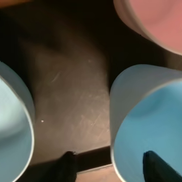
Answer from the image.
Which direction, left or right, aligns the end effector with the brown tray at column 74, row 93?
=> The brown tray at column 74, row 93? left.
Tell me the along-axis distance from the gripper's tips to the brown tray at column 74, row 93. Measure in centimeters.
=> Around 7.8 centimeters to go.
